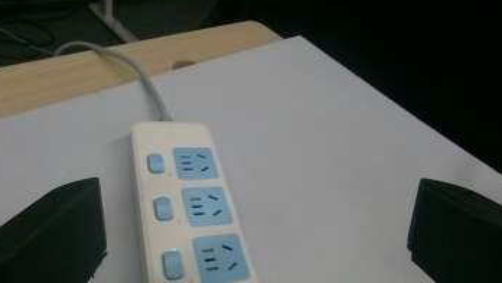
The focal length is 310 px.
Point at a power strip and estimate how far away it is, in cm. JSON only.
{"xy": [201, 279], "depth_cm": 19.9}
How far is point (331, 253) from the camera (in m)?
0.28
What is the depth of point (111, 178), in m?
0.26
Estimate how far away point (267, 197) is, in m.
0.30
